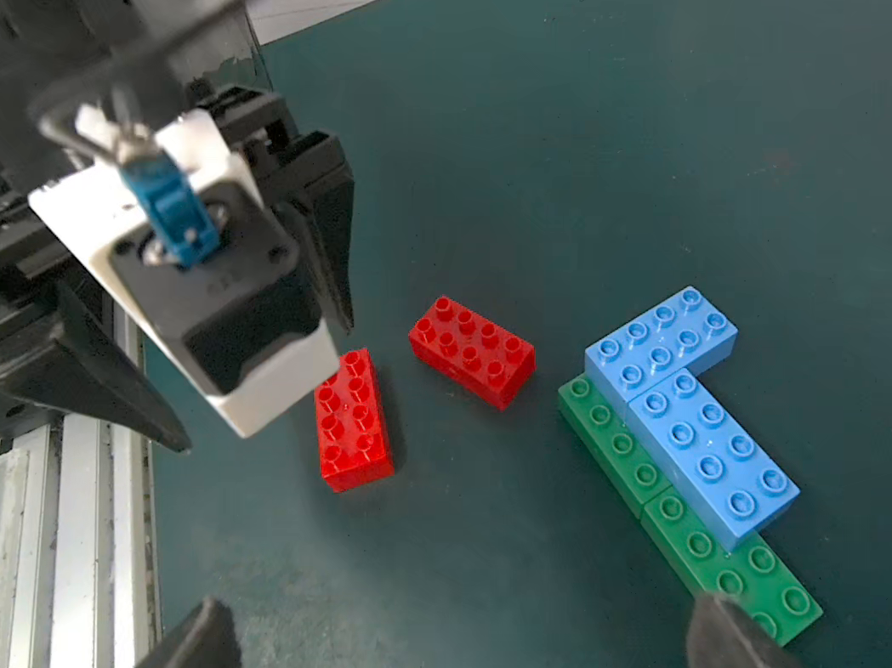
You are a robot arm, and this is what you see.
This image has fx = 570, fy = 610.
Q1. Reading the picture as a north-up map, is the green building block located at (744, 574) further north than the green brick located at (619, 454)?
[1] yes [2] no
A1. 2

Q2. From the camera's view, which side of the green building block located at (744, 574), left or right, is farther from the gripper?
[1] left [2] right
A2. 2

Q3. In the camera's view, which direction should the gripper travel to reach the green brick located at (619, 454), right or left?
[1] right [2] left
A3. 1

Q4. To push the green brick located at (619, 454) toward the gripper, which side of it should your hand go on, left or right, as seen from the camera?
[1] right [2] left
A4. 1

